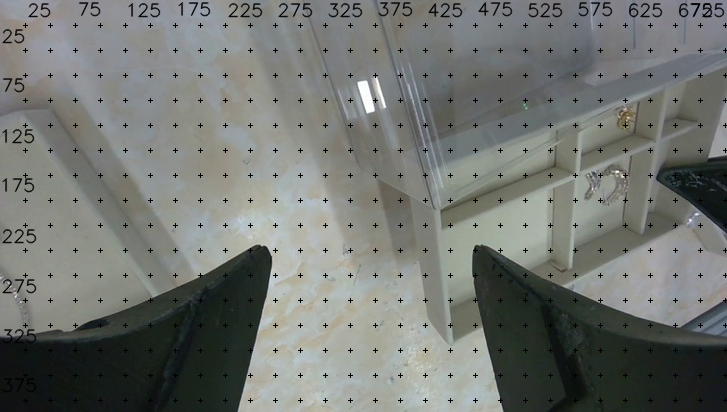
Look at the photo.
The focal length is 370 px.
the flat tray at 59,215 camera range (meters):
0.208
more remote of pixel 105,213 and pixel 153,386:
pixel 105,213
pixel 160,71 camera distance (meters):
0.209
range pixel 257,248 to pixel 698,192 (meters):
0.316
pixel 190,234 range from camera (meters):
0.240
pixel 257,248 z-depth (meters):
0.140
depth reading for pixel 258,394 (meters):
0.295
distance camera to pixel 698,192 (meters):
0.271
